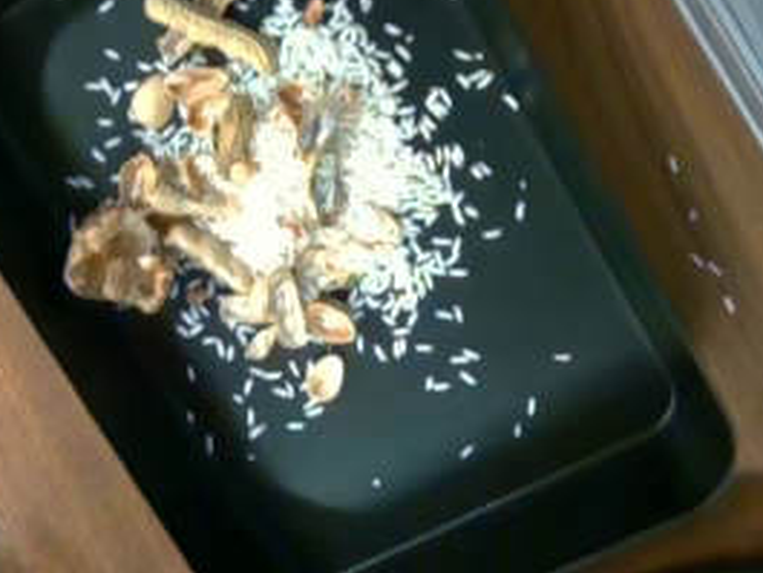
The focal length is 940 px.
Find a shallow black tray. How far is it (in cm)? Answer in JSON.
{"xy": [352, 528], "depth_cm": 36.4}
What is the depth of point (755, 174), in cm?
32.3
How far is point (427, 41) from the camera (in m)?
0.324
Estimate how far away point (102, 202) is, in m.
0.347
